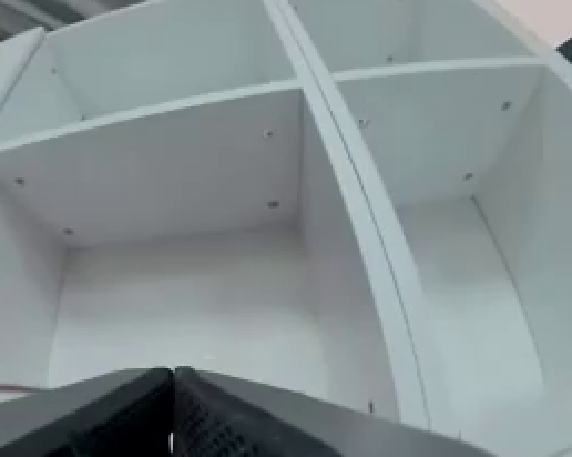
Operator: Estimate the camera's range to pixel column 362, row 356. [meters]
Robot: About 0.26 meters
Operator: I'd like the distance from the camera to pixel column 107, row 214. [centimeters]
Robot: About 44 centimeters
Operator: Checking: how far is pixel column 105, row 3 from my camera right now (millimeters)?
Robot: About 960 millimeters
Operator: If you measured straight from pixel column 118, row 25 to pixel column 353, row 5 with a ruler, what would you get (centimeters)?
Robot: About 43 centimeters
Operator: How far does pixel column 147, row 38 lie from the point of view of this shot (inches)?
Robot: About 21 inches
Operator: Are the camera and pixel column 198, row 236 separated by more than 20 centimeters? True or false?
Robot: True
